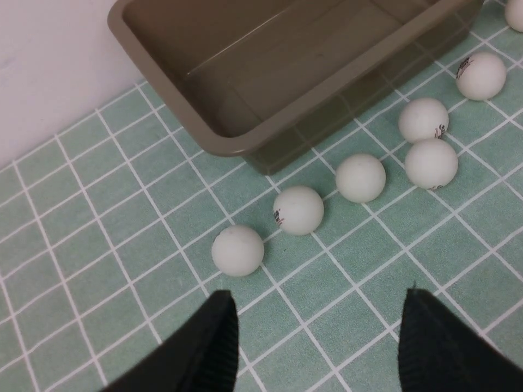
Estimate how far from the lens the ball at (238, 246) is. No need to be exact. ~36 centimetres
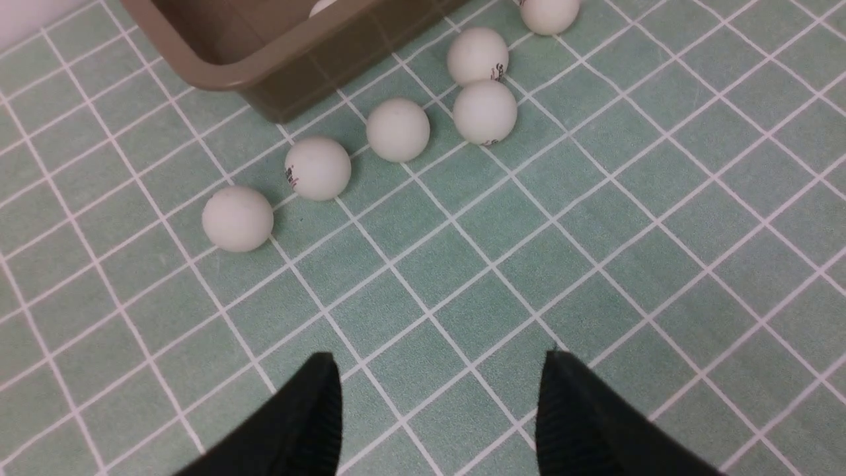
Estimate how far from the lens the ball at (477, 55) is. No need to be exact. ~38 centimetres
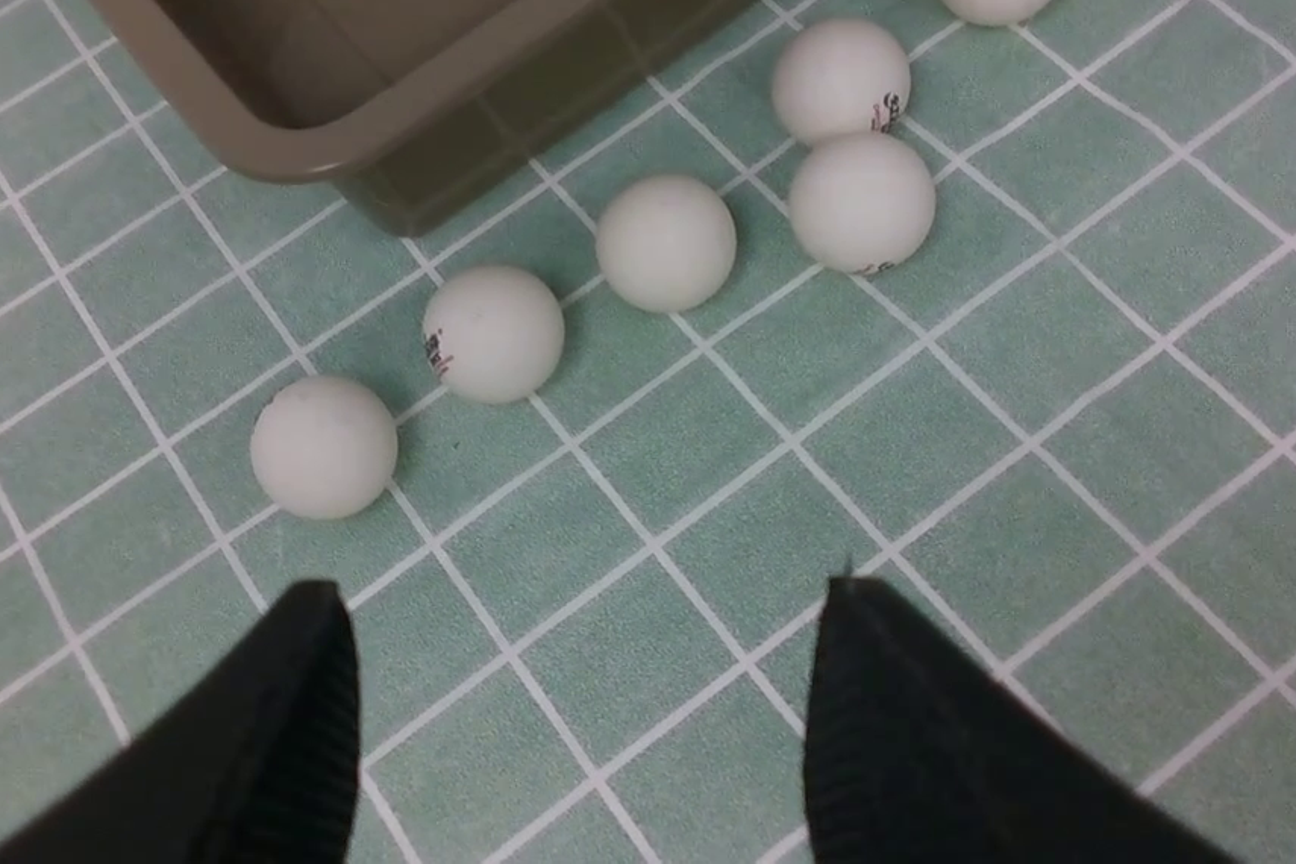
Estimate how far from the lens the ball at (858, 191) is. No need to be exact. ~37 centimetres
